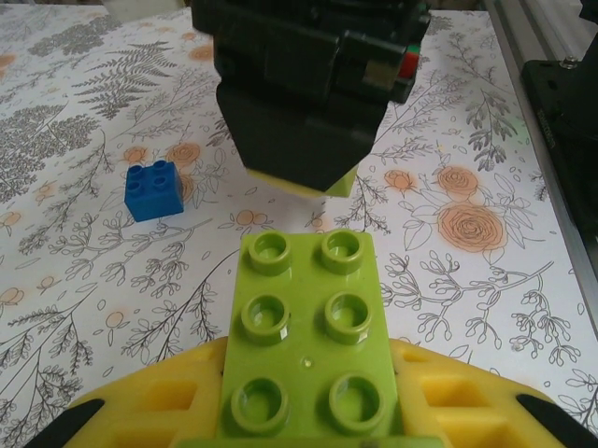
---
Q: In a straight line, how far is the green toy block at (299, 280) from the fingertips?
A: 2.6 centimeters
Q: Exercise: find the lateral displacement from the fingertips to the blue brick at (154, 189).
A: Left by 9.5 centimeters
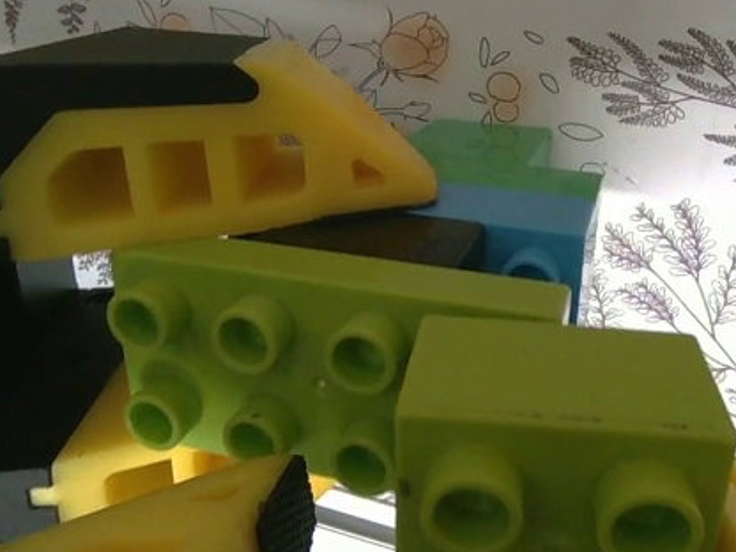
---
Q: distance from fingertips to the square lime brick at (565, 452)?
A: 3.2 centimeters
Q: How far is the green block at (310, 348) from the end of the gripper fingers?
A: 3.0 centimeters
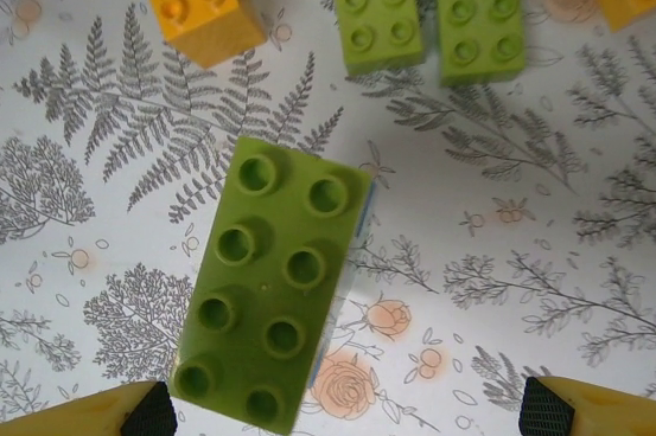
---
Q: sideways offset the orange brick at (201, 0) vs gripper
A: Left by 5.2 centimeters
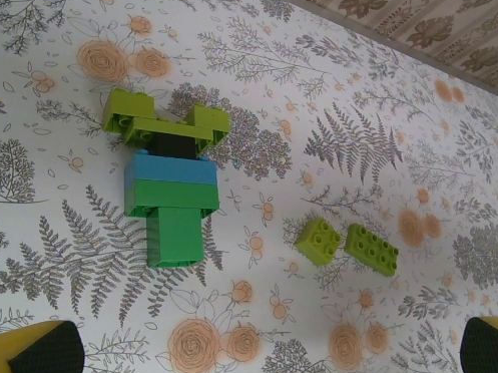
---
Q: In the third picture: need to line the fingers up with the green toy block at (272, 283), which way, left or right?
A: Left
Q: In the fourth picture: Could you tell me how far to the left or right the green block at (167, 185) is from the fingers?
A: Left by 7.1 centimeters
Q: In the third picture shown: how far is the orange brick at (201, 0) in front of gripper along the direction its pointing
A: 11.9 centimeters
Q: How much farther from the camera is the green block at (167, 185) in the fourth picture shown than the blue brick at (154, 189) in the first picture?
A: 5.1 centimeters
